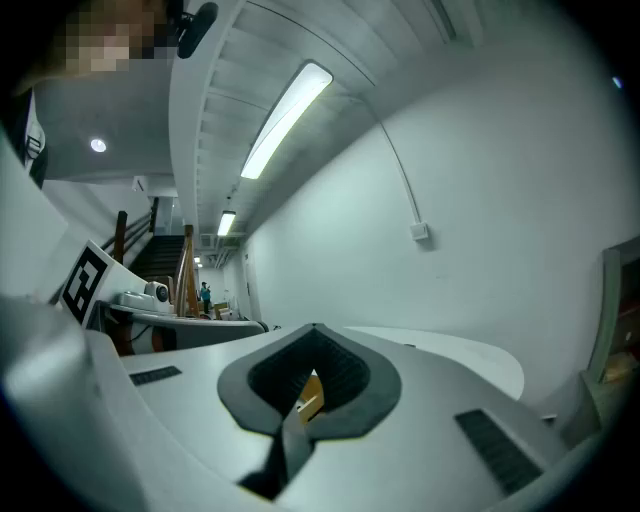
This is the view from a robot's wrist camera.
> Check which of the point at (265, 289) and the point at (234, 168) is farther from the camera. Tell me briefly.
The point at (265, 289), it's more distant.
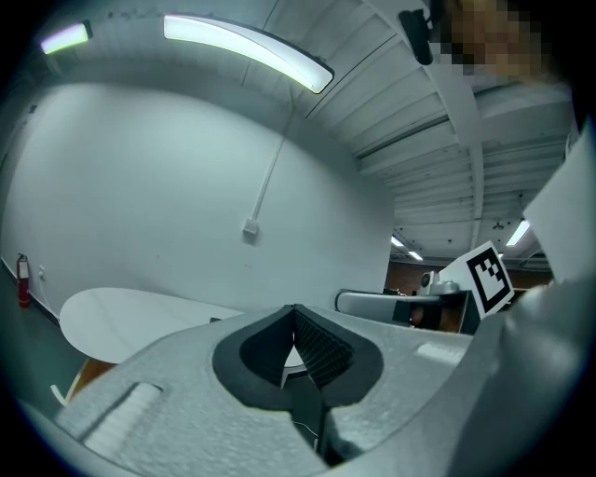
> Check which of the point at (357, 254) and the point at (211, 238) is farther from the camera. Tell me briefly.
The point at (357, 254), it's more distant.
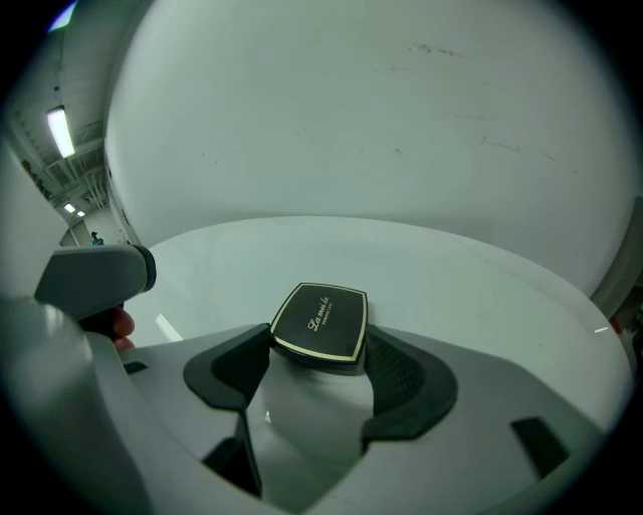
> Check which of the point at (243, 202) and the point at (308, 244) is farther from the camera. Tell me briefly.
The point at (243, 202), it's more distant.
